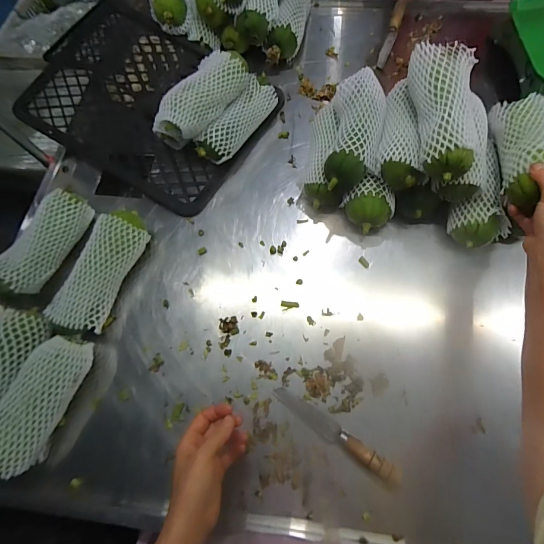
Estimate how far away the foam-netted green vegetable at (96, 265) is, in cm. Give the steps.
Opposite edges: (134, 213), (65, 333)
Real span across the line of sight ≈ 23.3 cm
Span in pixels = √((134 − 65)² + (333 − 213)²) = 138 px
Focal length ≈ 340 px
Distance from the camera = focal length × real span ÷ span in pixels = 340 × 23.3 ÷ 138 = 57.4 cm
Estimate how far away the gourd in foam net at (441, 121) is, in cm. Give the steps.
Opposite edges: (441, 43), (440, 181)
Real span across the line of sight ≈ 20.5 cm
Span in pixels = √((441 − 440)² + (181 − 43)²) = 138 px
Distance from the camera = focal length × real span ÷ span in pixels = 340 × 20.5 ÷ 138 = 50.5 cm
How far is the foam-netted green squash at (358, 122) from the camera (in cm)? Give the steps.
Opposite edges: (363, 68), (348, 191)
Real span across the line of sight ≈ 20.8 cm
Span in pixels = √((363 − 348)² + (191 − 68)²) = 124 px
Distance from the camera = focal length × real span ÷ span in pixels = 340 × 20.8 ÷ 124 = 57.0 cm
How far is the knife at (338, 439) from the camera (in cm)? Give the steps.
Opposite edges: (276, 389), (398, 482)
Real span across the line of sight ≈ 22.0 cm
Span in pixels = √((398 − 276)² + (482 − 389)²) = 153 px
Distance from the camera = focal length × real span ÷ span in pixels = 340 × 22.0 ÷ 153 = 48.9 cm
